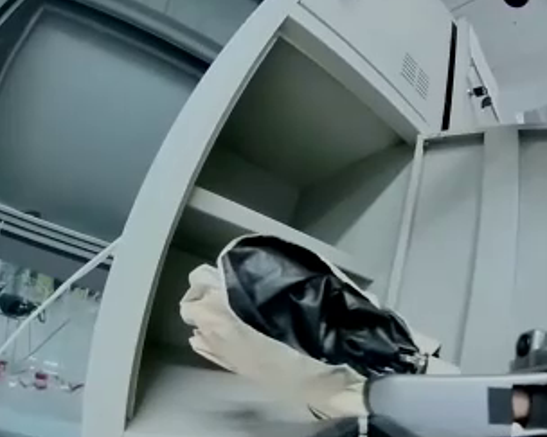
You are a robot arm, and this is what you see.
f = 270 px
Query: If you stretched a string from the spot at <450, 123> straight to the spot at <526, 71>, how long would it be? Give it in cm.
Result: Roughly 150.1 cm
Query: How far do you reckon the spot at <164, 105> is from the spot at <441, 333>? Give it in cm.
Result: Roughly 108.4 cm
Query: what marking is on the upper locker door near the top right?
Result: small vent slots
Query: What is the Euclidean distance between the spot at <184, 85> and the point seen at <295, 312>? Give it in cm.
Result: Roughly 110.2 cm
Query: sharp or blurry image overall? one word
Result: blurry
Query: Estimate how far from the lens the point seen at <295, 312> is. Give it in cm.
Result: Roughly 13.7 cm
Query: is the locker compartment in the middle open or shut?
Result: open
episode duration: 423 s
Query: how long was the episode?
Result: 423 s
